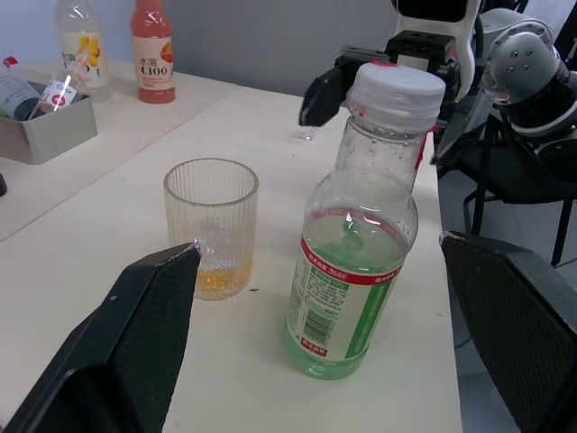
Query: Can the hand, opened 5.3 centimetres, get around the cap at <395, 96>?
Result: yes
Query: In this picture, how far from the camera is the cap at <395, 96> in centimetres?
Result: From where the picture was taken, the cap at <395, 96> is about 14.7 centimetres away.
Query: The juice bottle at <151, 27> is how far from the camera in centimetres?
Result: The juice bottle at <151, 27> has a depth from the camera of 55.4 centimetres.
